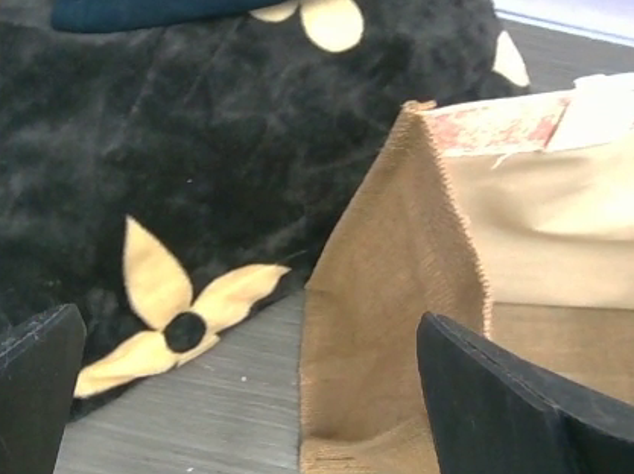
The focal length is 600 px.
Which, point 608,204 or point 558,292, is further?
point 558,292

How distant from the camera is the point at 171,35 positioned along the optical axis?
0.381 meters

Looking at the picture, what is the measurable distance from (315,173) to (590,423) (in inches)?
12.76

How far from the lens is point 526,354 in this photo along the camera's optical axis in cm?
46.9

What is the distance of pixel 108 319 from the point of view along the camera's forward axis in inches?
14.89

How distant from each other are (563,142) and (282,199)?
7.12 inches

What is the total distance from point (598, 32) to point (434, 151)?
0.511m

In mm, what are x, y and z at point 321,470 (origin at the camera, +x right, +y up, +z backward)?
(3, -162, -411)

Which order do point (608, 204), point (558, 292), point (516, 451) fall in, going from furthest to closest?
point (558, 292)
point (608, 204)
point (516, 451)

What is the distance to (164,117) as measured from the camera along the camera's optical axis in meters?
0.368

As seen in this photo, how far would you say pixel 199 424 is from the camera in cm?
41.1

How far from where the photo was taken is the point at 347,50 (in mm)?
408

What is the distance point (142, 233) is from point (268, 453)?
0.581 feet

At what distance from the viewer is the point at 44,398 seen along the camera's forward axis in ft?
0.386

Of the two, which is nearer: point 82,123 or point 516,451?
point 516,451

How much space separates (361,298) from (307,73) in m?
0.154

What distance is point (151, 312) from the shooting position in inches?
15.30

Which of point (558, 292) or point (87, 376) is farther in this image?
point (558, 292)

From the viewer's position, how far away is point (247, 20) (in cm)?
39.8

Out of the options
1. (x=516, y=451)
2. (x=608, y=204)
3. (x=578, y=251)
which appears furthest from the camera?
(x=578, y=251)

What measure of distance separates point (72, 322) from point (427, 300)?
0.158 metres

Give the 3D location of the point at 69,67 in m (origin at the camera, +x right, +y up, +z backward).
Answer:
(-0.160, 0.109, -0.372)

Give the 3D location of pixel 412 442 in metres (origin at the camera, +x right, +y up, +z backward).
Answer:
(0.045, -0.097, -0.283)
